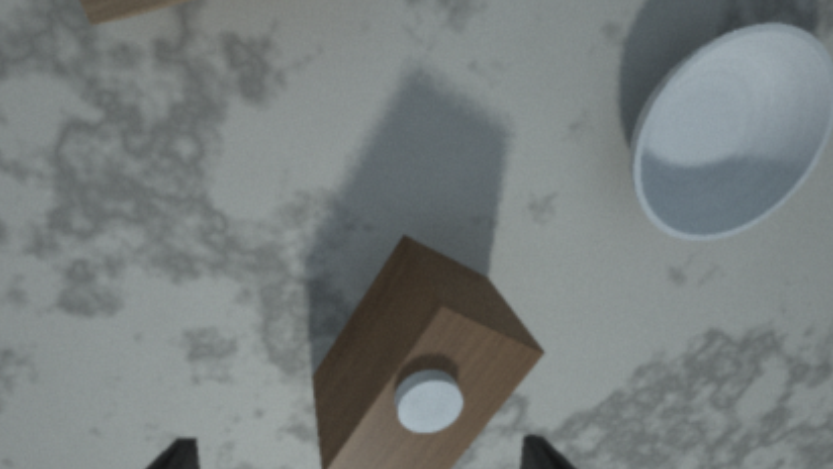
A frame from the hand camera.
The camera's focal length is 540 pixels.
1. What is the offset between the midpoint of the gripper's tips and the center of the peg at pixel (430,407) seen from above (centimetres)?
6.8
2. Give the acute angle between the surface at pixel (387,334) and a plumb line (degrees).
0
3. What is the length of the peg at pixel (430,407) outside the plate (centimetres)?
0.7
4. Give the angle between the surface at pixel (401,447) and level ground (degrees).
0
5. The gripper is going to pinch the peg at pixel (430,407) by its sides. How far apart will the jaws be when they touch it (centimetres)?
2.7
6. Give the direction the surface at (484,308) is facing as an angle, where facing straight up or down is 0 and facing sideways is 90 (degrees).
90
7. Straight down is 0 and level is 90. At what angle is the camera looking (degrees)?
27
